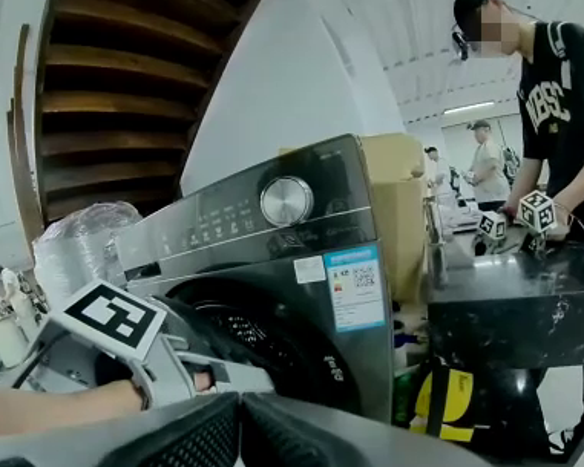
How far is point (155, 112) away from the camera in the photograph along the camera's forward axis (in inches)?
56.27

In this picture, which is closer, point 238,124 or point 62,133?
point 62,133

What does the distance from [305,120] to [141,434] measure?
1634mm

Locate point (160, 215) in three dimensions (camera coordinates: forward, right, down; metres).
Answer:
(0.391, -0.243, -0.041)

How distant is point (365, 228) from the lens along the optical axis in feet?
0.951

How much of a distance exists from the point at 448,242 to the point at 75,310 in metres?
1.043

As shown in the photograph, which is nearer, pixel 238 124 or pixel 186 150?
pixel 238 124

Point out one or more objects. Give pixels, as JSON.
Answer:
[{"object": "black table", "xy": [537, 291]}]

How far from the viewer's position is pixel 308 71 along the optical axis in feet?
4.575

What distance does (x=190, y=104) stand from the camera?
172.8cm

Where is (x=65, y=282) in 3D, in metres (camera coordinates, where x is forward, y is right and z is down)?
(0.682, -0.954, 0.172)

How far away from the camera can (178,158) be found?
1981mm

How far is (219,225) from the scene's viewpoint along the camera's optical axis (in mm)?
346

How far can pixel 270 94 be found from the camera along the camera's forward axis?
1.514 m

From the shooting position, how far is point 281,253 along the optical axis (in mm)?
320

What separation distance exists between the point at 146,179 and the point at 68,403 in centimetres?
213.6

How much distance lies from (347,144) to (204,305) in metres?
0.343

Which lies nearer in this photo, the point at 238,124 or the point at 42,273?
the point at 42,273
